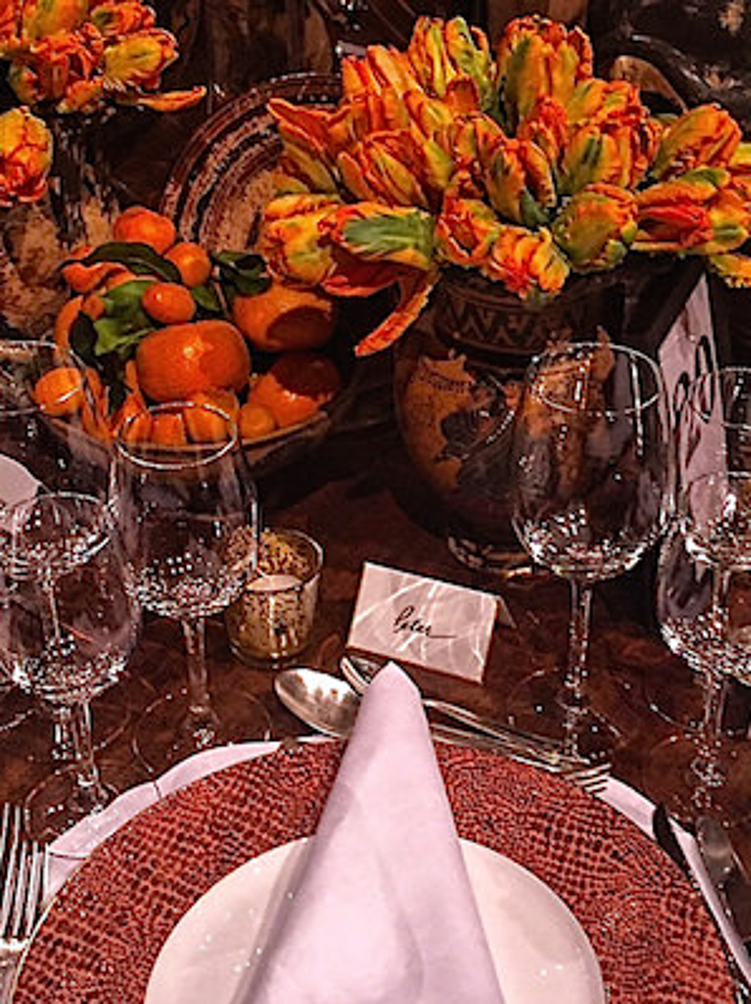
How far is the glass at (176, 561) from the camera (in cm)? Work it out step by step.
Endpoints: (173, 402), (213, 747)
Physical span ≈ 18.5 cm
Apparent span = √((213 − 173)² + (747 − 402)²) = 347 px
Focal length ≈ 1690 px
Distance from the camera = focal length × physical span / apparent span = 1690 × 18.5 / 347 = 90.1 cm
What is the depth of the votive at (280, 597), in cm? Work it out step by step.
Endpoints: (283, 529), (263, 667)
Physical span ≈ 8.3 cm
Apparent span = √((283 − 263)² + (667 − 529)²) = 139 px
Distance from the camera = focal length × physical span / apparent span = 1690 × 8.3 / 139 = 100.9 cm
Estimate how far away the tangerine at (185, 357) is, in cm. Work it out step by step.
Endpoints: (133, 362), (250, 362)
Physical span ≈ 7.5 cm
Apparent span = 250 − 133 = 117 px
Distance from the camera = focal length × physical span / apparent span = 1690 × 7.5 / 117 = 108.3 cm
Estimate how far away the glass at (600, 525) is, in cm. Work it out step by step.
Endpoints: (590, 342), (590, 764)
Physical span ≈ 22.8 cm
Apparent span = 764 − 342 = 422 px
Distance from the camera = focal length × physical span / apparent span = 1690 × 22.8 / 422 = 91.3 cm
